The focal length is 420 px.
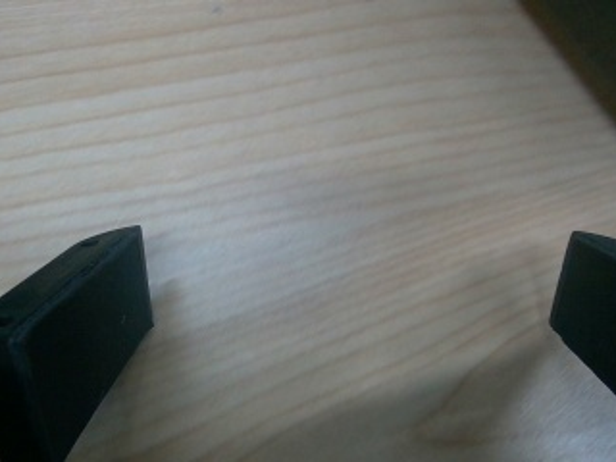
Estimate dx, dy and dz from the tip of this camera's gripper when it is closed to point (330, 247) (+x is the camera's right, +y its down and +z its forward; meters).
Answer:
(-0.005, -0.003, -0.003)

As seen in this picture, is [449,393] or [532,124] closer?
[449,393]

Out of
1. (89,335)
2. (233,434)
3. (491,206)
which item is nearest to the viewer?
(89,335)

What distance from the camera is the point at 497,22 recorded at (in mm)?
146

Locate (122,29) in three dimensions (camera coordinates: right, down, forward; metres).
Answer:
(-0.061, -0.066, 0.138)

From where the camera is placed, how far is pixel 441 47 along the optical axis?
140 millimetres

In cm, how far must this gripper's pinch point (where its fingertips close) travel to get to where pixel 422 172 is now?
3.3

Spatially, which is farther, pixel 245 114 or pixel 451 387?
pixel 245 114

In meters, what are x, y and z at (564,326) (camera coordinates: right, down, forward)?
(0.058, 0.021, 0.093)

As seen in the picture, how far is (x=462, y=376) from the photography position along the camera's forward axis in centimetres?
9.8

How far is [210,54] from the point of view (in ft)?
0.442

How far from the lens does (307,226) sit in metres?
0.113

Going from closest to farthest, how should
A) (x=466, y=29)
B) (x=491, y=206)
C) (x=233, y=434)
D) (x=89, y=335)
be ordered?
(x=89, y=335) < (x=233, y=434) < (x=491, y=206) < (x=466, y=29)

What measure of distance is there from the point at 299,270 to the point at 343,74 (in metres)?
0.067

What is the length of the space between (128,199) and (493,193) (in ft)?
0.330

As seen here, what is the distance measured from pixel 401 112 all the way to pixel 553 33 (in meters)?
0.070

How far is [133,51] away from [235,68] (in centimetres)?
3.4

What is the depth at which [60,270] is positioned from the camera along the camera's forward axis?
6.9 centimetres

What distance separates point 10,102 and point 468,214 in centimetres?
13.7

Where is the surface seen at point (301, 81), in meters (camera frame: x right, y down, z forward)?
(-0.002, -0.047, 0.131)

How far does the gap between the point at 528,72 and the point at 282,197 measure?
93mm

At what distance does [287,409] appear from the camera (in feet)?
0.307

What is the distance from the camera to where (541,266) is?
0.357ft

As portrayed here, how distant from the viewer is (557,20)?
0.485ft

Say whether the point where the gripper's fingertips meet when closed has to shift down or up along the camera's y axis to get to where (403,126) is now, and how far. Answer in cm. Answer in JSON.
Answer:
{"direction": "up", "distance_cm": 3.9}

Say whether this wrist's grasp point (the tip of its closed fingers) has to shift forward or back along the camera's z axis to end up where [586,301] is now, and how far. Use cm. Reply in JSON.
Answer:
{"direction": "back", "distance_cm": 3.3}

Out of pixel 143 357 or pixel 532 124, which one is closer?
pixel 143 357
